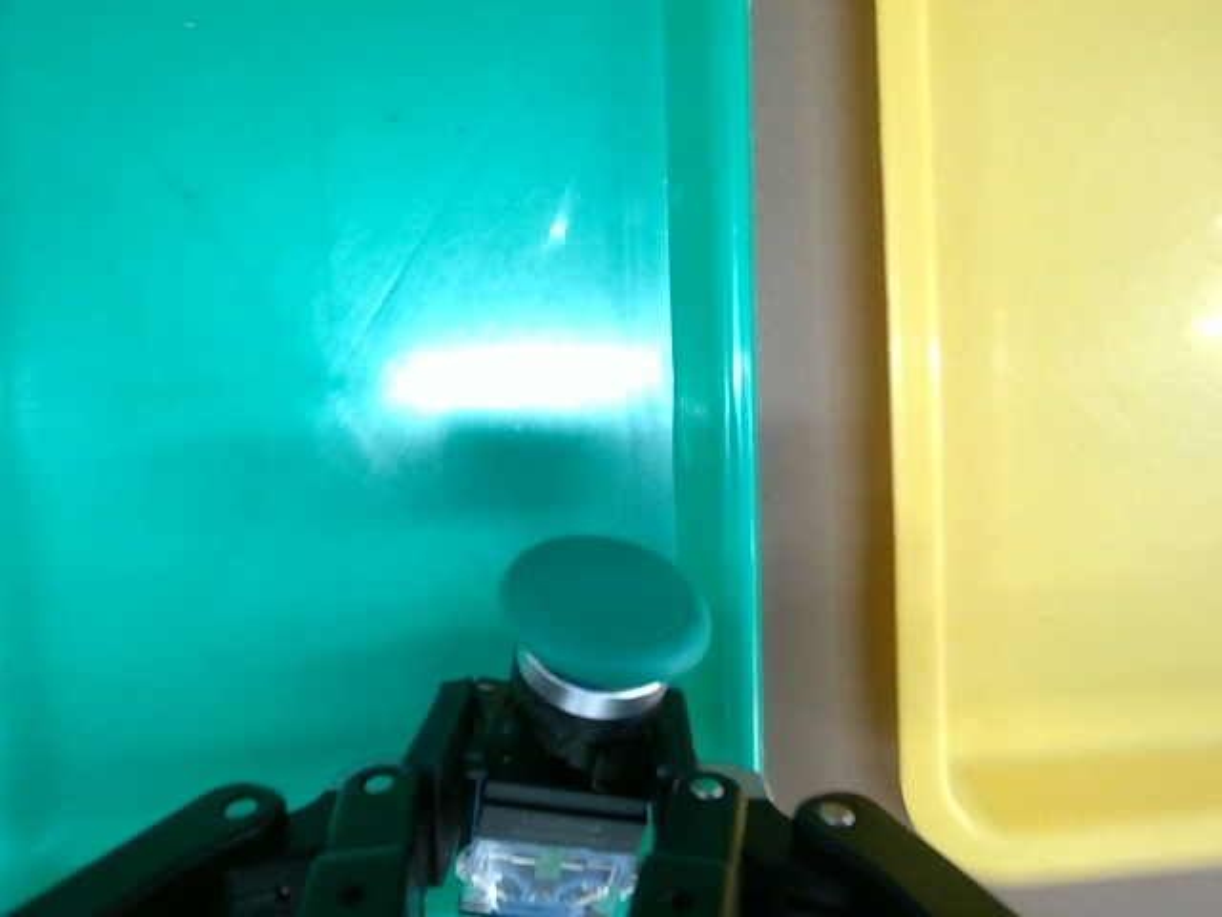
<question>Measuring x from the photo's centre, increasing to the right, is the green tray @ x=287, y=287's horizontal error positive or negative?
A: positive
B: negative</question>
<answer>B: negative</answer>
<question>Were the photo reflected across its vertical midline, where would the green tray @ x=287, y=287 end up, left or right?
A: left
B: right</question>
<answer>B: right</answer>
<question>Is the yellow tray @ x=1070, y=381 most distant from the right or left edge of the photo?
A: left
B: right</question>
<answer>A: left</answer>
